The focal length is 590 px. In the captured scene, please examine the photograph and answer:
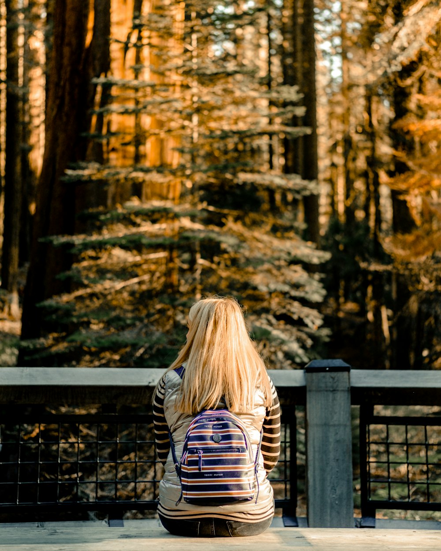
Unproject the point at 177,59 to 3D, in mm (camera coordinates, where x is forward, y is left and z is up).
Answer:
(9398, 675, 3422)

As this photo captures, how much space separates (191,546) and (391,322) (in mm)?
14287

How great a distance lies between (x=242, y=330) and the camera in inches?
120

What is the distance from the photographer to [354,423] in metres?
8.30

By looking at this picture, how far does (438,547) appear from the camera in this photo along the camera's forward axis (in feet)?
9.47

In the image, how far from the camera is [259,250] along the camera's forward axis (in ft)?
29.9

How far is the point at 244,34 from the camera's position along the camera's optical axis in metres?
21.7

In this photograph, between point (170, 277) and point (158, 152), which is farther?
point (158, 152)

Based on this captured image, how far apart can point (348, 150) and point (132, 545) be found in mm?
24355

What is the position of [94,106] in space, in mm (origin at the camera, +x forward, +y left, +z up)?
(10641, 2267, 3027)

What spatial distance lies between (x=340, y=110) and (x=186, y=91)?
1814 centimetres

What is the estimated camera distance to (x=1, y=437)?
26.7 ft

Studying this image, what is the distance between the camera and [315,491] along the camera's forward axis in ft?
13.4

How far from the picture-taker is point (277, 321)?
9.89 metres

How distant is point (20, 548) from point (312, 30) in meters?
16.2

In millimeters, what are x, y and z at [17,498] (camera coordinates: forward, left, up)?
(3951, 1350, -1488)

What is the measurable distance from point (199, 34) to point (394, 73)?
681 centimetres

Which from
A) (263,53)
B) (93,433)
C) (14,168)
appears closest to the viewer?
(93,433)

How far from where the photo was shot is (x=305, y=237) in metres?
15.7

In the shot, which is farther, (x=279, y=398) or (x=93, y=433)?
(x=93, y=433)

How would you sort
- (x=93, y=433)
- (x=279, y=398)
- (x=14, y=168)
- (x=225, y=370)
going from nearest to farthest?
(x=225, y=370) → (x=279, y=398) → (x=93, y=433) → (x=14, y=168)

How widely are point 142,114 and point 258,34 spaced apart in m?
18.1

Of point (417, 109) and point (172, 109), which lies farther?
point (417, 109)
